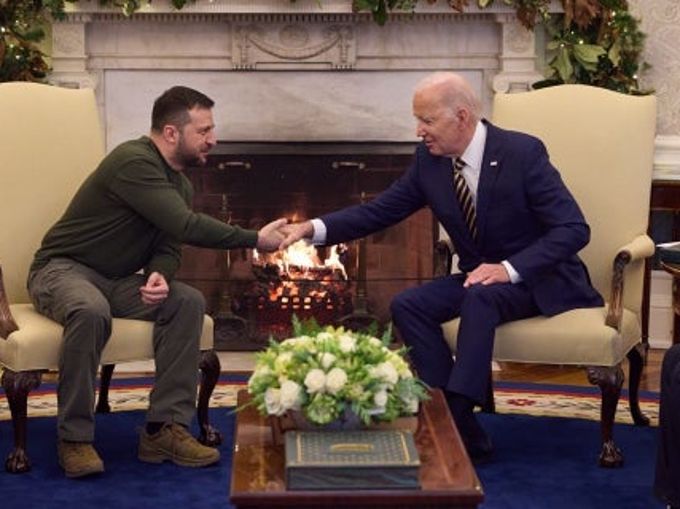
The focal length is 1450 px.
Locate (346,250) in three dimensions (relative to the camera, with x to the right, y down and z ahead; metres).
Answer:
(0.03, -0.02, 6.19)

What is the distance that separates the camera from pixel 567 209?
4493 mm

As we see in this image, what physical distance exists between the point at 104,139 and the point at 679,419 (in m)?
3.26

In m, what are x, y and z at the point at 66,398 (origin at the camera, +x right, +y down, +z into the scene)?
(-0.81, 0.43, 4.30)

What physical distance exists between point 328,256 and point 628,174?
1.69 meters

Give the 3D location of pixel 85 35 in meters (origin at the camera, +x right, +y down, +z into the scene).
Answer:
(-1.06, -0.91, 6.04)

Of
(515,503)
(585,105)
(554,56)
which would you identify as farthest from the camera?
(554,56)

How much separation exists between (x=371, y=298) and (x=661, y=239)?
4.17 feet

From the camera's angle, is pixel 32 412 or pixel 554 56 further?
pixel 554 56

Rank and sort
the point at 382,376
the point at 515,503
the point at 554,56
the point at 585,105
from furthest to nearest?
the point at 554,56, the point at 585,105, the point at 515,503, the point at 382,376

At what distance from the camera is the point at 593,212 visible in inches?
191

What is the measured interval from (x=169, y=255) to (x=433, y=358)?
916 mm

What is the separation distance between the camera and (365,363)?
3.17 metres

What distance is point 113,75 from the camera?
6.16 m

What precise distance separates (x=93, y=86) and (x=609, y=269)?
7.84 feet

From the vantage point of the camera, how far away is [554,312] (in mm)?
4472

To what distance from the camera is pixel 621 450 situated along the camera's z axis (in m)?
4.63

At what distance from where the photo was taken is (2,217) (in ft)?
15.5

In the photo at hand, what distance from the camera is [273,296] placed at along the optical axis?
6.16 metres

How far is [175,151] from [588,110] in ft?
4.60

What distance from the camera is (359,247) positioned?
20.3ft

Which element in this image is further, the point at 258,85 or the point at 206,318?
the point at 258,85

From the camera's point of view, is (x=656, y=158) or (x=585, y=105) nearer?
(x=585, y=105)
